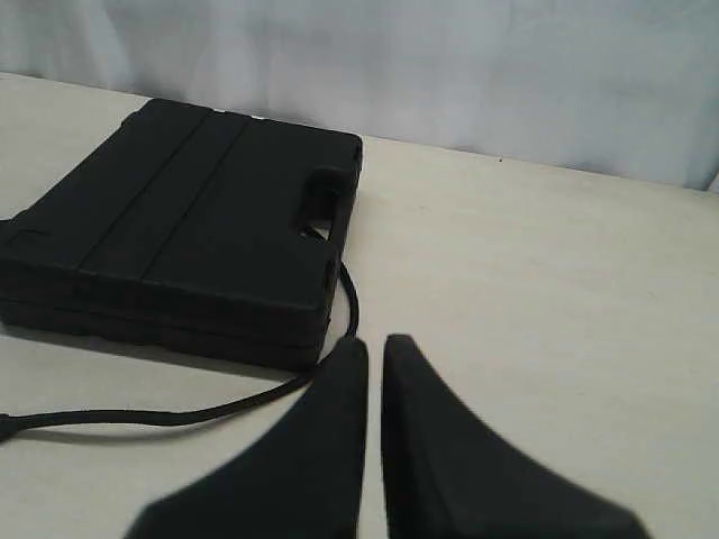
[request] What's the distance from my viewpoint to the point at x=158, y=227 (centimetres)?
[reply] 37.0 centimetres
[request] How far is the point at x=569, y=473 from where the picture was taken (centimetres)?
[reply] 32.8 centimetres
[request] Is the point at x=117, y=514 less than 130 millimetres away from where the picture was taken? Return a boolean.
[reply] false
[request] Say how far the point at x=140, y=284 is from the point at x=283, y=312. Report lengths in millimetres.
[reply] 86 millimetres
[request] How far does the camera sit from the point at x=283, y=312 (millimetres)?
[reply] 327 millimetres
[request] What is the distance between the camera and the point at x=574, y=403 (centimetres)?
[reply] 37.5 centimetres
